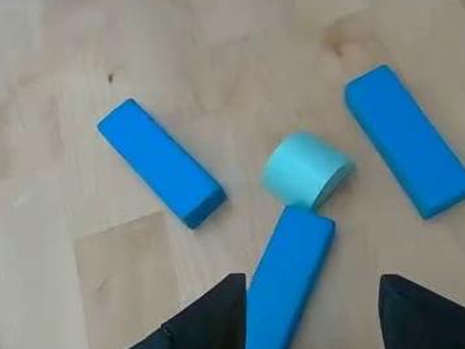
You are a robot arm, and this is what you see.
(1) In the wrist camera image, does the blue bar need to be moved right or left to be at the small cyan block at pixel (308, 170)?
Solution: right
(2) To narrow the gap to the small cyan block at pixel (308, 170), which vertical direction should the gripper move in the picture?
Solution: up
